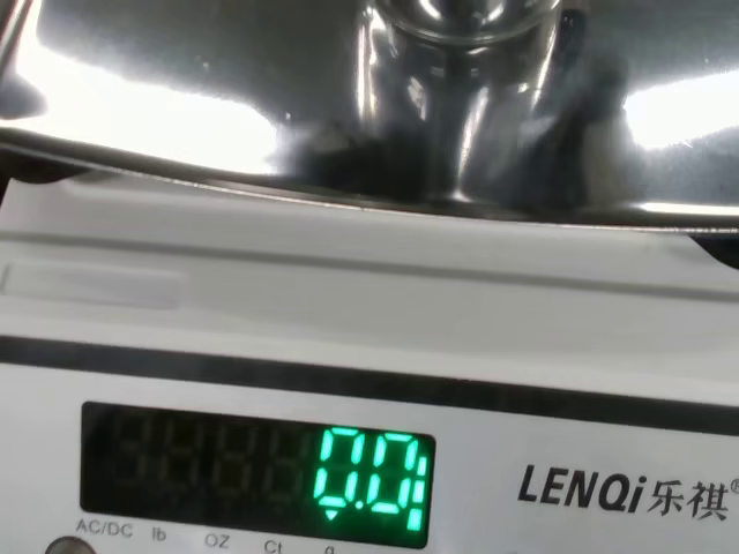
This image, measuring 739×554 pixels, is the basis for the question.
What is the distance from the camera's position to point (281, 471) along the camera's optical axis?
6.09 inches

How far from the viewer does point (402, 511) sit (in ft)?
0.502

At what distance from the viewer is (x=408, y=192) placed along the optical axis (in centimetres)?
14.9

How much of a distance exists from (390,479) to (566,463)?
3.7 cm

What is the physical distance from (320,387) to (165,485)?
0.041 meters

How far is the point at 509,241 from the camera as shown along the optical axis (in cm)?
15.8

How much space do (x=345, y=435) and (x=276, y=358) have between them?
23mm

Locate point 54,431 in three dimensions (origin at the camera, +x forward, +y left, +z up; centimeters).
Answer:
(15.7, 7.0, -3.4)

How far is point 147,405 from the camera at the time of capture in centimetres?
15.5

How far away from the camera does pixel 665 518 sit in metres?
0.148

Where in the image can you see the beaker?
(463, 46)

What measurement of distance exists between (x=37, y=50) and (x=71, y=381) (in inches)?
2.93

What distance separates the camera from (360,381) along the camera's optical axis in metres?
0.152

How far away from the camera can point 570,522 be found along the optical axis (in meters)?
0.150

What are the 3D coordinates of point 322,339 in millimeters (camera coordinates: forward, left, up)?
(154, 11, -14)
